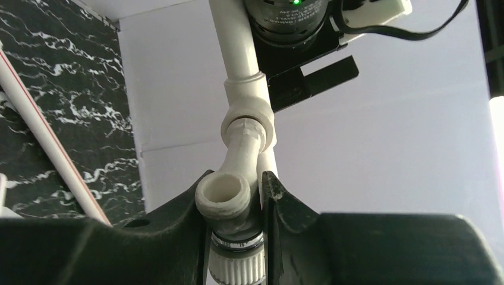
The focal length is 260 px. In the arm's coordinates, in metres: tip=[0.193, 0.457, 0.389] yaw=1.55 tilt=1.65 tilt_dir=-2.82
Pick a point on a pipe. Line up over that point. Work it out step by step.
Pipe: pixel (15, 88)
Going straight down, the gripper lands: left of the image
Gap right in the image ≈ -0.052 m (measured parallel to the ground, though from here the point appears right of the landing spot)
Gap up in the image ≈ 0.256 m
Image right, in the arm's axes = (cos(yaw), sin(yaw)) = (cos(1.55), sin(1.55)) = (0.021, 1.000)
Image up, in the arm's axes = (-sin(yaw), cos(yaw)) = (-1.000, 0.021)
Move = gap right * image right + gap up * image up = -0.052 * (0.021, 1.000) + 0.256 * (-1.000, 0.021) = (-0.257, -0.047) m
Goal = tip + move = (0.193, 0.457) + (-0.257, -0.047) = (-0.064, 0.410) m
Length of the move = sqrt((-0.257)^2 + (-0.047)^2) = 0.261 m
Lined up before the move (within 0.02 m)? 0.261 >= 0.02, so no
